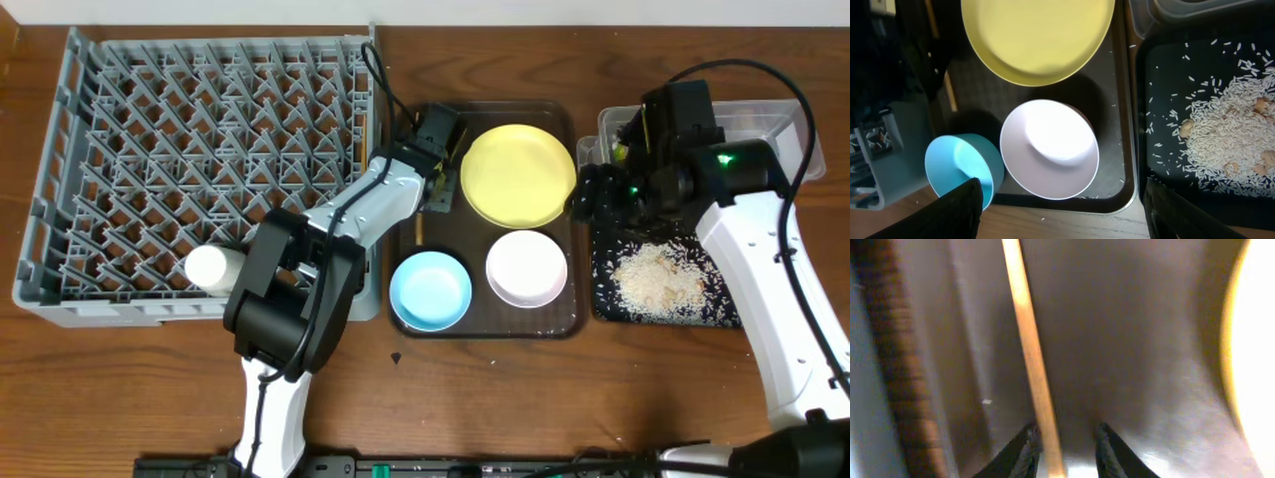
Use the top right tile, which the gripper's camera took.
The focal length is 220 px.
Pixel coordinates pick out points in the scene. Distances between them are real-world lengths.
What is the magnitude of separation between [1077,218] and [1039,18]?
10.75 inches

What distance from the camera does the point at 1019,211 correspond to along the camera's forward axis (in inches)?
13.51

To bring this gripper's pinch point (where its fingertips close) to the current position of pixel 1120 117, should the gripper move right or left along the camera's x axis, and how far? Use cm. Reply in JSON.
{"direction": "right", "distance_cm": 7.0}

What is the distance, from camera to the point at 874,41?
21.2cm

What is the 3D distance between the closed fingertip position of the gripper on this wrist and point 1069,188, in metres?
0.173

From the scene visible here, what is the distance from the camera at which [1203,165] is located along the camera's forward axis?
0.235 meters

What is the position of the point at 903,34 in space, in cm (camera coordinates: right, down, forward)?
(-24.1, -12.9, 32.8)

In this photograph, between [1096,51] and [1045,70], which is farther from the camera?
[1045,70]

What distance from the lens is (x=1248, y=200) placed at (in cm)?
22.9

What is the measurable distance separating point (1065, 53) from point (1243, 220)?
0.872 ft

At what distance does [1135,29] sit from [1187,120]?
0.367 ft

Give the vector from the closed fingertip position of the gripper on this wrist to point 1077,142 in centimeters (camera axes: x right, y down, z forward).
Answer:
(2.1, -0.5, 17.5)

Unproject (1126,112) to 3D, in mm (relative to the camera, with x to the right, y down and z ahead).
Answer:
(75, -7, 248)

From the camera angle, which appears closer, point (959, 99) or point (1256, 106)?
point (1256, 106)

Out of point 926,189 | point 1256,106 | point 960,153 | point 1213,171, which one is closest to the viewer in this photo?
point 1256,106

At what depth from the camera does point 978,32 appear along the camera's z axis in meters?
0.275

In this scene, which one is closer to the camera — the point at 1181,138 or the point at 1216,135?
the point at 1216,135

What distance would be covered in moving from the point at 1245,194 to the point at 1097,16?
248 mm

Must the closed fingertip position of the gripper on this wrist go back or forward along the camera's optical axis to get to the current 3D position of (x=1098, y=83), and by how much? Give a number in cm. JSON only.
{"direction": "forward", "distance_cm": 15.6}

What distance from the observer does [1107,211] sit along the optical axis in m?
0.280

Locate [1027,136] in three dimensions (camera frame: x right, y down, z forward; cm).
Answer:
(-4.5, 2.4, 29.1)

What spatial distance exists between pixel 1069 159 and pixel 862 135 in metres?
0.264

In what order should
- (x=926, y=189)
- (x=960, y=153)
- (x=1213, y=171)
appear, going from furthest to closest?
(x=926, y=189) > (x=960, y=153) > (x=1213, y=171)

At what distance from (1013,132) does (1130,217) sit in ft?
0.620

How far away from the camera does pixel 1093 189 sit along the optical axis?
28.8cm

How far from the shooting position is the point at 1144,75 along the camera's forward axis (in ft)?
0.768

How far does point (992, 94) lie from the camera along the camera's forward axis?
30.2 cm
